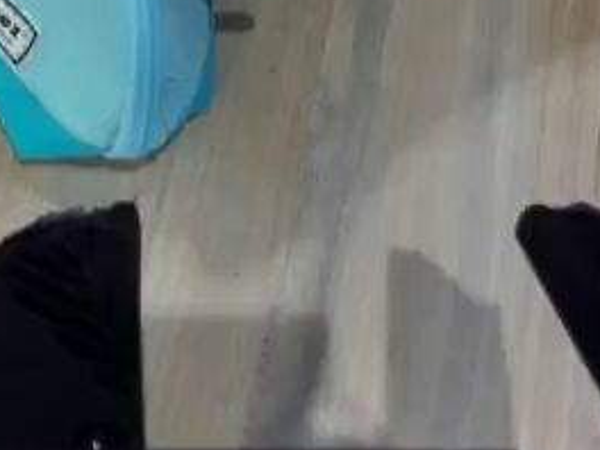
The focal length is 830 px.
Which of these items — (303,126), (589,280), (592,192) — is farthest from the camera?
(592,192)

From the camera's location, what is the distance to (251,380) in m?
0.291

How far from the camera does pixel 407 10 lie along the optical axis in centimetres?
33.5

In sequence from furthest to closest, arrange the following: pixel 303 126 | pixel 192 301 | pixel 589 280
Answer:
pixel 303 126
pixel 192 301
pixel 589 280

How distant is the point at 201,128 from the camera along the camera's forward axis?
0.304m

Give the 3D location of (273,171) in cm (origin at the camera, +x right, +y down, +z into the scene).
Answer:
(-1.0, -2.0, 30.8)

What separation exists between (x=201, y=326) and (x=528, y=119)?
0.494 feet

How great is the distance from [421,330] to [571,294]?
11.8 centimetres

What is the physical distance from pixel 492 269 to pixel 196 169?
113mm

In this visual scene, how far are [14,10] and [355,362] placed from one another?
0.167 m

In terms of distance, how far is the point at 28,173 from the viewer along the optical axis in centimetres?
28.4

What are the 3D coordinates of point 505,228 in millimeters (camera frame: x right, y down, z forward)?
(74, 1, 326)

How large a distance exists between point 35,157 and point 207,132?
0.064m

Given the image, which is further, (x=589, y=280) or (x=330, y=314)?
(x=330, y=314)

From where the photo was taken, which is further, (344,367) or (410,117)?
(410,117)

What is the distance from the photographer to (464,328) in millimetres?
314

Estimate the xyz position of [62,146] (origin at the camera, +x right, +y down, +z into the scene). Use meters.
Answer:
(-0.079, -0.026, 0.266)

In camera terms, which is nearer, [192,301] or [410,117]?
[192,301]

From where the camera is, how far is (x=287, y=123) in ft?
1.025

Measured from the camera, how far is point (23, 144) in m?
0.270

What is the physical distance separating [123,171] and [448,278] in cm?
12.4

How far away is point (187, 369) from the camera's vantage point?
11.25 inches

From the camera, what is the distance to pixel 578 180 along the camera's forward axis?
0.338m
